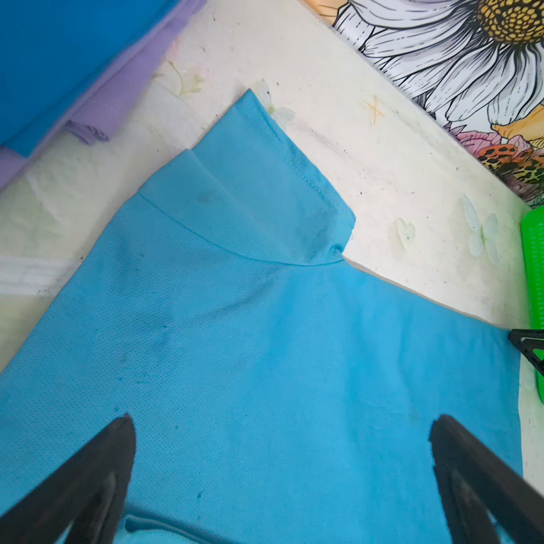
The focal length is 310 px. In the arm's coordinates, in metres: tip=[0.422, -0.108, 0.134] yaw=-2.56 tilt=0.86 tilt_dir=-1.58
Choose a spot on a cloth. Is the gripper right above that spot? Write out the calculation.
Cloth: at (284, 372)
Spot straight below the gripper: (178, 386)
Offset right in the image ≈ 0.079 m
Offset up in the image ≈ 0.002 m
Image right, in the arm's axes = (cos(yaw), sin(yaw)) = (cos(-2.56), sin(-2.56)) = (-0.836, -0.549)
Image up, in the arm's axes = (-sin(yaw), cos(yaw)) = (0.549, -0.836)
Move = offset right · image right + offset up · image up = 0.079 · (-0.836, -0.549) + 0.002 · (0.549, -0.836) = (-0.065, -0.045) m
New position = tip + move = (0.422, -0.108) + (-0.065, -0.045) = (0.357, -0.153) m
Length of the move = √((-0.065)² + (-0.045)²) = 0.079 m
Lined up (within 0.02 m)? 0.079 ≥ 0.02, so no
